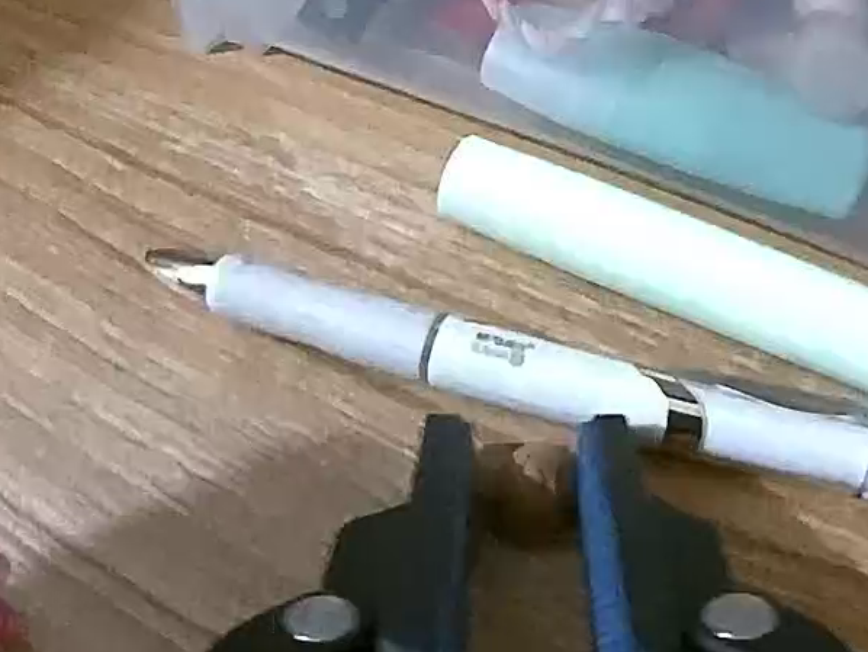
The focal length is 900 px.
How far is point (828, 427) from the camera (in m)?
0.12
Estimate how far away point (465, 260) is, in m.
0.15
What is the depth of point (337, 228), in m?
0.16
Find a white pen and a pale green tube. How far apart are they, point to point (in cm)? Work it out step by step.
White pen: at (517, 372), depth ≈ 12.7 cm
Pale green tube: at (671, 260), depth ≈ 13.6 cm
Offset in the image plane ≈ 2.8 cm
Depth offset = 13.6 - 12.7 = 0.9 cm
Total distance = sqrt(offset in the image plane^2 + depth offset^2) = sqrt(2.8^2 + 0.9^2) = 2.9 cm
